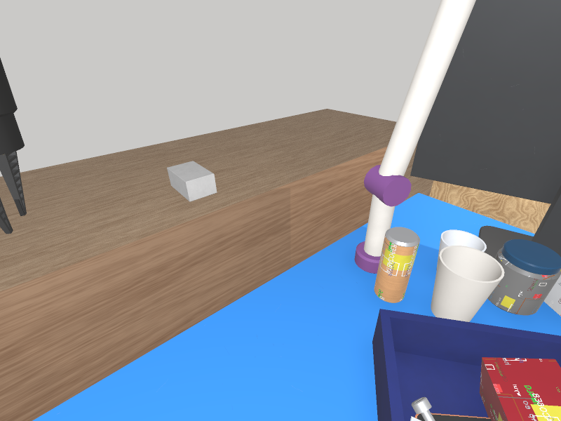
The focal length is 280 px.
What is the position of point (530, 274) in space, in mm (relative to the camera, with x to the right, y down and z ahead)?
(388, 98, 440)

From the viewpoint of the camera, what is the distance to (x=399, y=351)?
1.397 feet

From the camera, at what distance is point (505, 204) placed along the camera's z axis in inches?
31.90

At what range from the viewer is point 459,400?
0.367m

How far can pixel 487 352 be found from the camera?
0.389 m

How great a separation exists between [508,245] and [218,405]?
51.5 cm

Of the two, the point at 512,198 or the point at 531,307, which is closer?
the point at 531,307

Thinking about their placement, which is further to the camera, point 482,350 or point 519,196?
point 519,196

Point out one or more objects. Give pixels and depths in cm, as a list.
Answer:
- jar [525, 276]: 44.3 cm
- cup [461, 290]: 41.8 cm
- can [396, 264]: 46.1 cm

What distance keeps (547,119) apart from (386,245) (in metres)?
0.363

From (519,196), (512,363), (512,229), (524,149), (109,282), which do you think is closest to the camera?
(512,363)

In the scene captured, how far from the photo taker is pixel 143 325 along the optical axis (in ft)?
1.757

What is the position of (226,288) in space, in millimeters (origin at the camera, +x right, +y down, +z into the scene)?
(-123, 175, 640)

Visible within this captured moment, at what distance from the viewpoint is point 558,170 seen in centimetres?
51.4

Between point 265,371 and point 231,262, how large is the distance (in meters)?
0.258

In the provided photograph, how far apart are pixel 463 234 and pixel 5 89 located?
2.351ft

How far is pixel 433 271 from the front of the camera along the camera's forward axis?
22.66 inches

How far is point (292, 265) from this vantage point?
771mm
